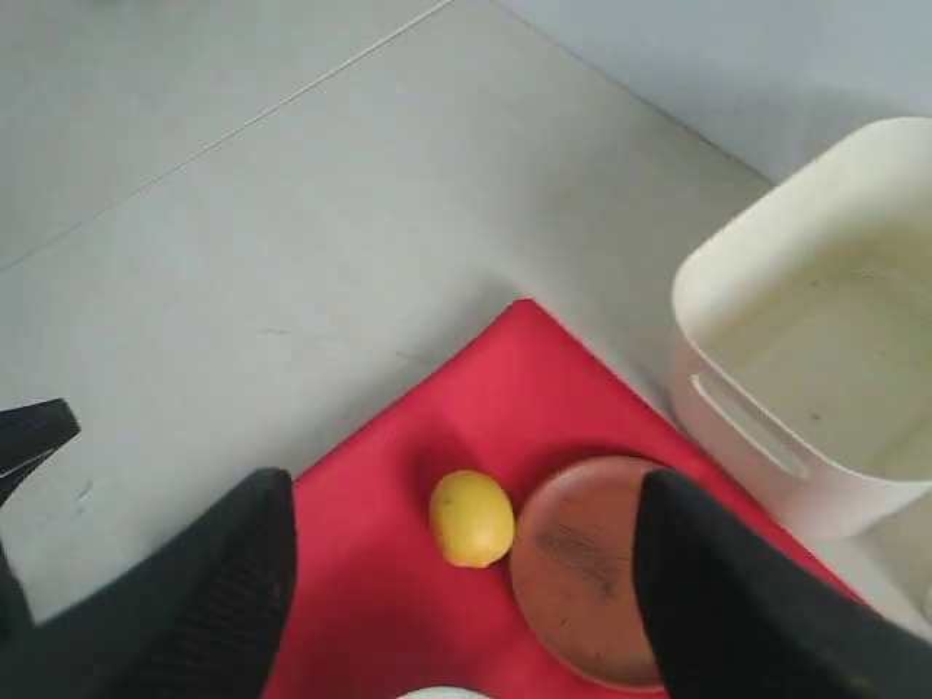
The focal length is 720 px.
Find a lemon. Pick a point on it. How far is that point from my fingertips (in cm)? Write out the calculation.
Where the fingertips would meet: pixel (472, 523), depth ≈ 12.0 cm
Lemon: pixel (469, 516), depth ≈ 47.3 cm
Ahead = object depth - fingertip depth = 47.3 - 12.0 = 35.3 cm
Right of the fingertips ≈ 0.3 cm
Down from the fingertips ≈ 9.4 cm
Distance = √(ahead² + right² + down²) = √(35.3² + 0.3² + 9.4²) = 36.5 cm
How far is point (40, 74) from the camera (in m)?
0.908
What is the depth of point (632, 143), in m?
0.698
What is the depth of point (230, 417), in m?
0.604
